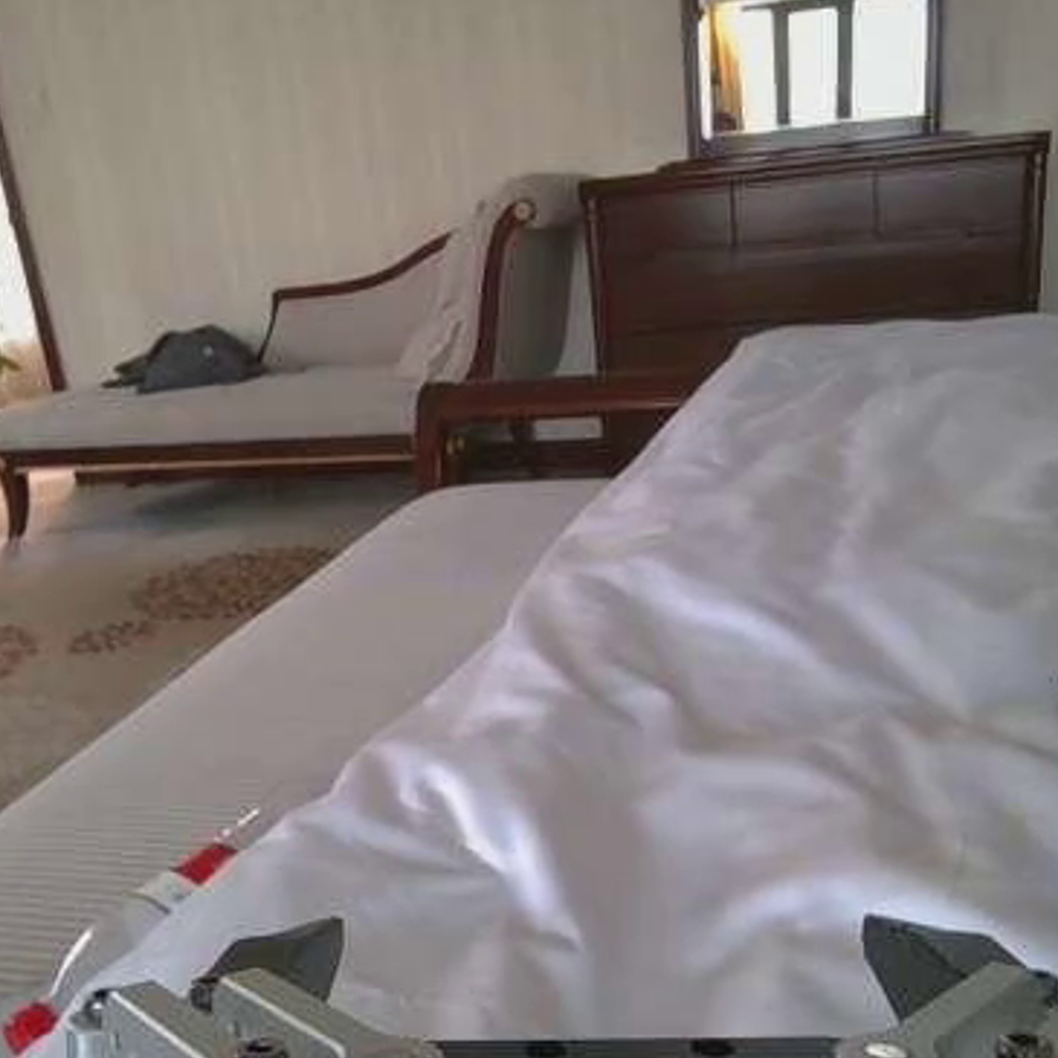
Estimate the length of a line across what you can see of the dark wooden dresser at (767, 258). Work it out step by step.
True size ≈ 113.8 cm
Edges: (593, 276), (1043, 231)
Size in pixels = √((1043 − 593)² + (276 − 231)²) = 452 px
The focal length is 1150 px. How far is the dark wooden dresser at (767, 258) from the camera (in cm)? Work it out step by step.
Distance from the camera = focal length × true size ÷ size in pixels = 1150 × 113.8 ÷ 452 = 289.5 cm
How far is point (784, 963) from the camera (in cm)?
34.8
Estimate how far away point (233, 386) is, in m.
3.494
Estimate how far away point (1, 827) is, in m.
0.870
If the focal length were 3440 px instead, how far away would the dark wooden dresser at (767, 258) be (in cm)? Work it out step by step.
Distance from the camera = focal length × true size ÷ size in pixels = 3440 × 113.8 ÷ 452 = 866.1 cm
